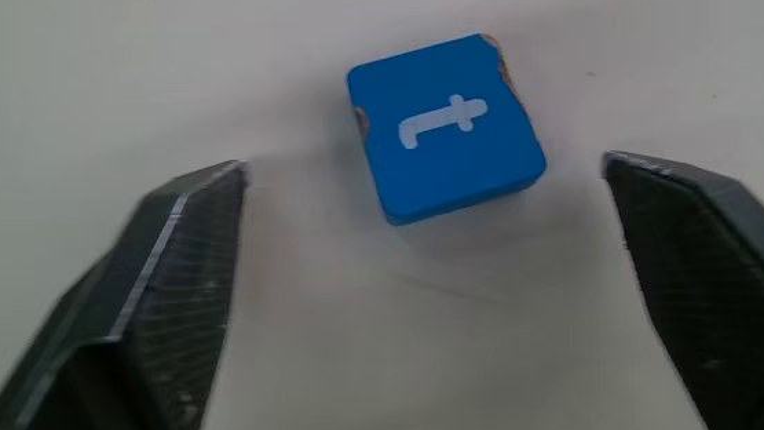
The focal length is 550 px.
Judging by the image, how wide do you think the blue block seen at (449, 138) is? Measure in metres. Maybe 0.030 metres.
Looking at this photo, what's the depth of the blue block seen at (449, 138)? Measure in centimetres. About 10.0 centimetres.
